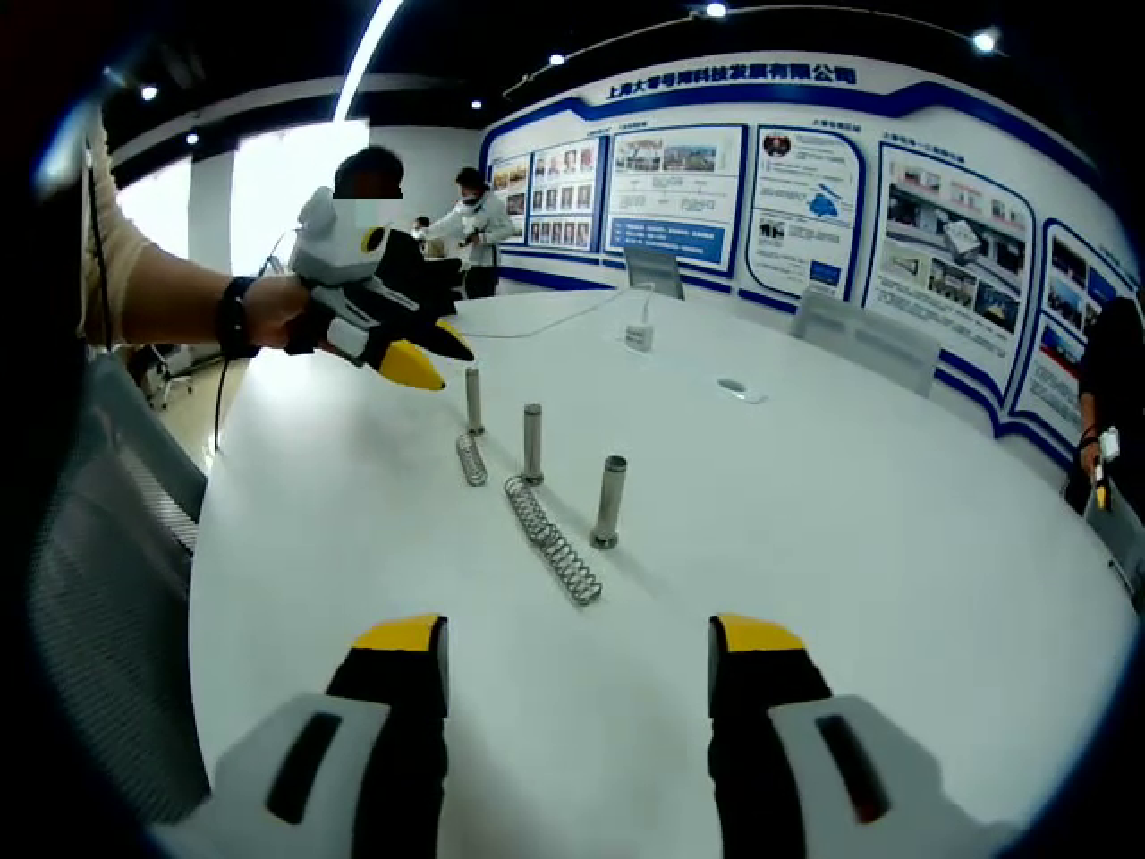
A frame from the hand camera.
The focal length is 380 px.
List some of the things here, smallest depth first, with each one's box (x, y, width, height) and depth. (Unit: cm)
- metal spring: [505, 476, 98, 131]; 19.6 cm
- metal cylindrical pin: [590, 455, 36, 94]; 21.3 cm
- metal cylindrical pin: [522, 403, 22, 82]; 26.0 cm
- metal spring: [456, 433, 32, 54]; 27.6 cm
- metal cylindrical pin: [465, 367, 20, 68]; 31.1 cm
- gray mesh chair: [791, 290, 150, 107]; 69.9 cm
- blue white wall poster: [746, 125, 116, 174]; 146.8 cm
- gray mesh chair: [624, 245, 61, 56]; 192.5 cm
- blue white wall poster: [605, 125, 141, 147]; 205.4 cm
- blue white wall poster: [528, 138, 73, 113]; 288.9 cm
- blue white wall poster: [492, 154, 38, 89]; 334.5 cm

